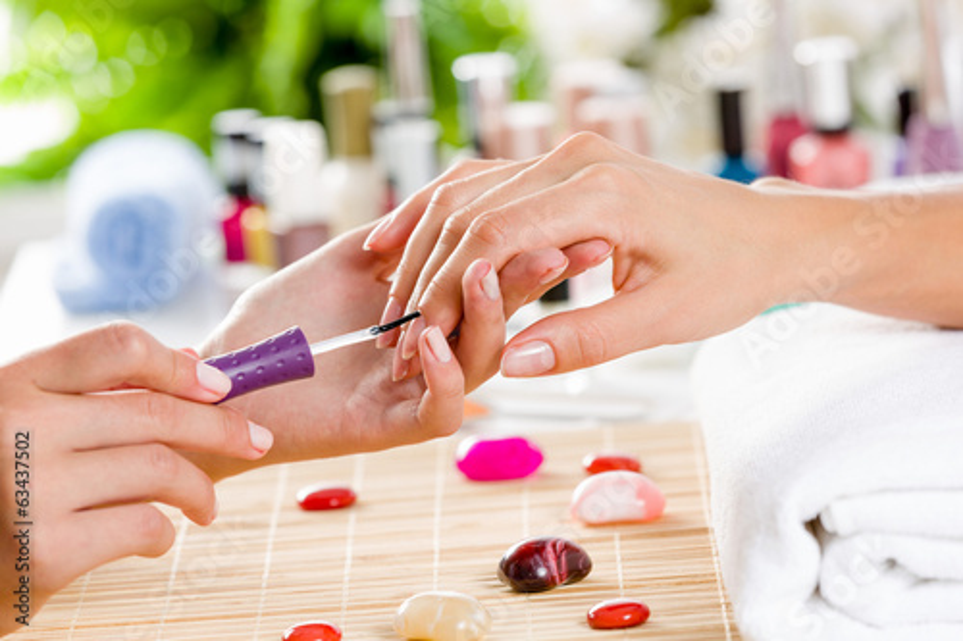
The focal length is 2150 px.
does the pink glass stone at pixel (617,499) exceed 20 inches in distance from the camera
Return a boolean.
True
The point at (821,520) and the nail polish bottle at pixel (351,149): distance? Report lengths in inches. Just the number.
19.9
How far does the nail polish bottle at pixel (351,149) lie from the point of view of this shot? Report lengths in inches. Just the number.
43.2
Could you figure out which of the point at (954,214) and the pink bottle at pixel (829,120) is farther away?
pink bottle at pixel (829,120)
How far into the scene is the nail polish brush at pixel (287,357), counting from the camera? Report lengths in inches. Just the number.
25.9
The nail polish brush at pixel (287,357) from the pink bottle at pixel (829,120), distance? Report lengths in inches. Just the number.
17.9
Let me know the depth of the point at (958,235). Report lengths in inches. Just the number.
28.6
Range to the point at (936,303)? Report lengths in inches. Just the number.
28.4
